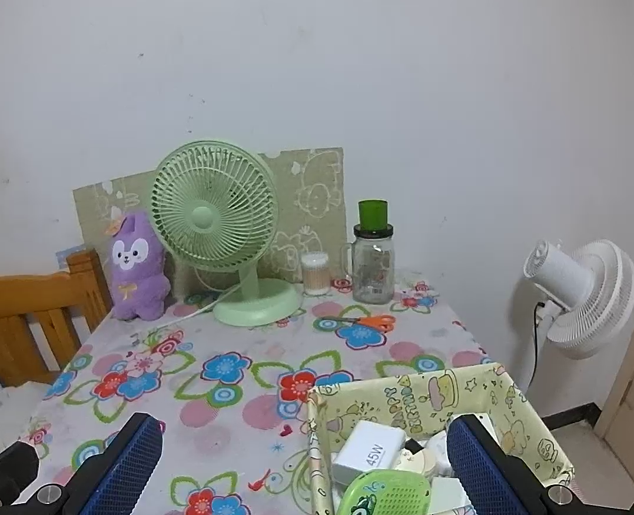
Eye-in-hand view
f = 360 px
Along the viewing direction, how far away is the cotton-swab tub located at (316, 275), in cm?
Looks like 71.7 centimetres.
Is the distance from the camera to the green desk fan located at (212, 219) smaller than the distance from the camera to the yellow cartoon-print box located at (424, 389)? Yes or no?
no
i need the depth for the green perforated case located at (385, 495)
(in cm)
It's about 22.3 centimetres away.
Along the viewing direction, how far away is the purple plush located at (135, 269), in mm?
Estimated at 653 millimetres.
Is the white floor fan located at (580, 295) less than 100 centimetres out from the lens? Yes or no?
yes
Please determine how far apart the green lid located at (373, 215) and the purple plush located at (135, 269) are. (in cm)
~46.3 centimetres
